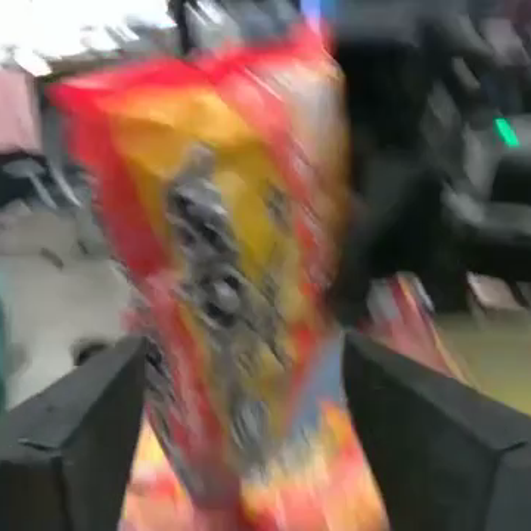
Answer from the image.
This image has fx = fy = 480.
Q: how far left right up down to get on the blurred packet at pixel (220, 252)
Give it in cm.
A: 0.5 cm left / 1.8 cm up
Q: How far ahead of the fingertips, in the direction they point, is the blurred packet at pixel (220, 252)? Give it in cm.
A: 2.1 cm
